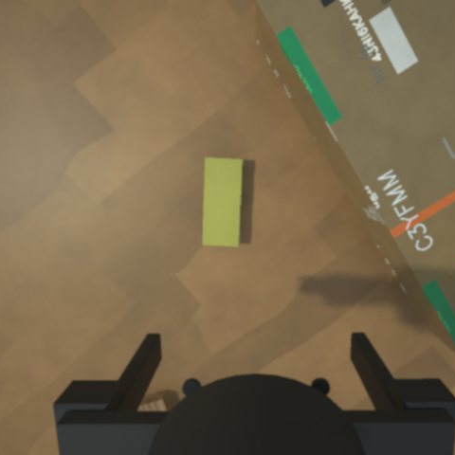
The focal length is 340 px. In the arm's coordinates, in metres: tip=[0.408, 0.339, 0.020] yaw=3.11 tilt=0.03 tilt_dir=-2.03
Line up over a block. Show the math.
Block: pixel (222, 201)
Going straight down, the gripper lands at: (253, 272)
Offset right in the picture ≈ -0.022 m
Offset up in the picture ≈ 0.056 m
Picture right, in the arm's axes = (cos(yaw), sin(yaw)) = (cos(3.11), sin(3.11)) = (-1.000, 0.032)
Picture up, in the arm's axes = (-sin(yaw), cos(yaw)) = (-0.032, -1.000)
Move = offset right × picture right + offset up × picture up = -0.022 × (-1.000, 0.032) + 0.056 × (-0.032, -1.000) = (0.020, -0.057) m
Goal = tip + move = (0.408, 0.339) + (0.020, -0.057) = (0.428, 0.282) m
Distance to move = √(0.020² + (-0.057)²) = 0.060 m
Already lined up (within 0.02 m)? 0.060 ≥ 0.02, so no
